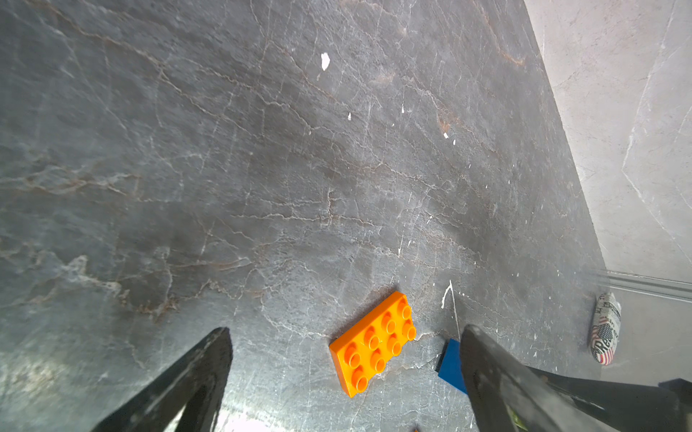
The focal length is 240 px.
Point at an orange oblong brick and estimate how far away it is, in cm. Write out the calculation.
Location: (366, 347)
Edge pixels: (338, 375), (411, 315)
Apparent span = √((411 - 338)² + (375 - 315)²) = 94 px
Physical span ≈ 6.1 cm
Depth = focal length · physical span / apparent span = 240 · 6.1 / 94 = 15.6 cm
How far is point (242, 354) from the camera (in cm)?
12.0
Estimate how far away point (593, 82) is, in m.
0.385
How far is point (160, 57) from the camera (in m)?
0.102
